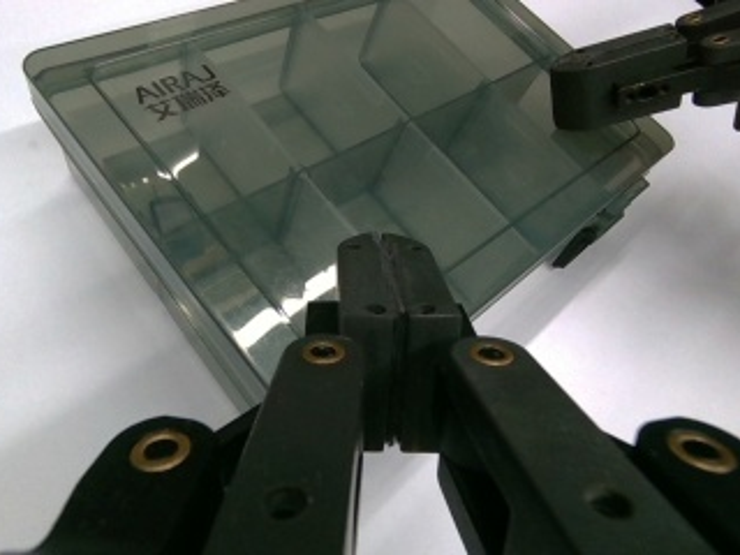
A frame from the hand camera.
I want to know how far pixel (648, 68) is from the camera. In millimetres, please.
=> About 168 millimetres.
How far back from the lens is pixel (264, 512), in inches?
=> The camera is 1.9 inches from pixel (264, 512).
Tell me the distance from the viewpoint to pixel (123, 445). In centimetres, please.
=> Its depth is about 5.9 centimetres.
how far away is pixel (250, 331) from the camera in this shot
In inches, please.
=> Estimated at 4.6 inches.
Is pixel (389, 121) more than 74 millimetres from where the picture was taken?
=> yep
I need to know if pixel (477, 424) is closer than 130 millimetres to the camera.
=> yep
